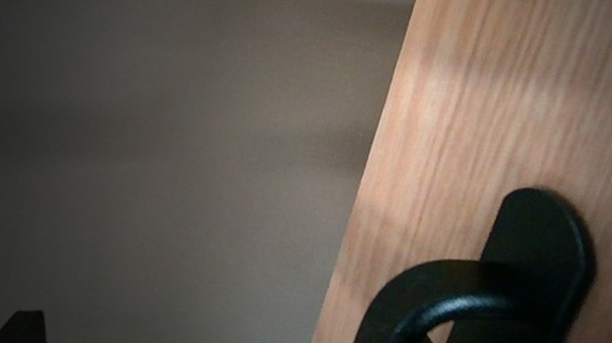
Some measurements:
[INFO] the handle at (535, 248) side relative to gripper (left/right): Right.
